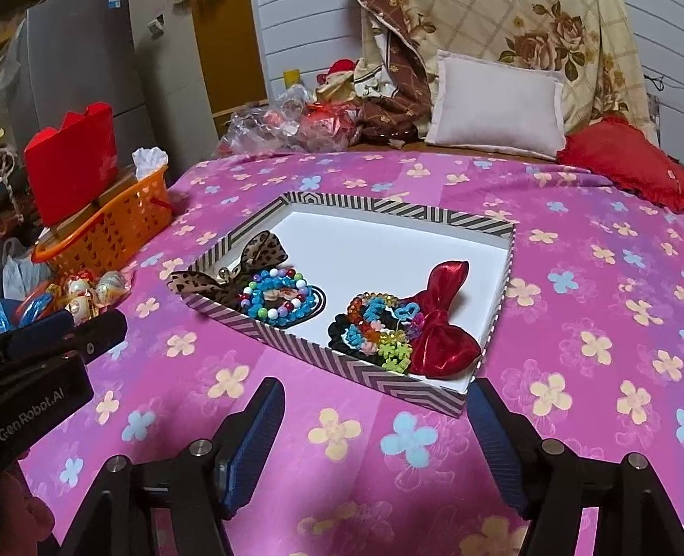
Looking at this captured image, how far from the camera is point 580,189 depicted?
457 millimetres

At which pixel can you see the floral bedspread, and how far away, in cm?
[625, 328], 21.6 cm

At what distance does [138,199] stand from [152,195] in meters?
0.033

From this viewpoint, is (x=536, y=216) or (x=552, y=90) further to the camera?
(x=552, y=90)

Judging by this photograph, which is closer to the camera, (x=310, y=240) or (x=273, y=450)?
(x=273, y=450)

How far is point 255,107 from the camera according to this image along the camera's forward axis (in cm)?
92.0

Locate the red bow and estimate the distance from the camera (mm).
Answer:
(440,323), 243 mm

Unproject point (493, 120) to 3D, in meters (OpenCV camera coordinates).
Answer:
(0.407, -0.450, 0.732)

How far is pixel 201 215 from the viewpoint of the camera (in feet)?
1.894

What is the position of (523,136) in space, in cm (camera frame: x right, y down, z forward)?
(48.1, -39.8, 70.0)

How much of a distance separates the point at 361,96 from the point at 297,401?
921mm

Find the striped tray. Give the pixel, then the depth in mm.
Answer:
[353, 371], 224 mm

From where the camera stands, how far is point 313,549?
5.55 inches

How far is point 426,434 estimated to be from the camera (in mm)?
193

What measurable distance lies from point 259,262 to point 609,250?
0.450m

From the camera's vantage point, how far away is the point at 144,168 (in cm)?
50.0

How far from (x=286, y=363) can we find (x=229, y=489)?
20.3 centimetres

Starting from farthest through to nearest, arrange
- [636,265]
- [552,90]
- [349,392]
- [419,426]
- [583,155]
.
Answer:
[552,90] → [583,155] → [636,265] → [349,392] → [419,426]

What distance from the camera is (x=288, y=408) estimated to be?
0.229 metres

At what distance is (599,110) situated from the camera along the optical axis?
25.19 inches
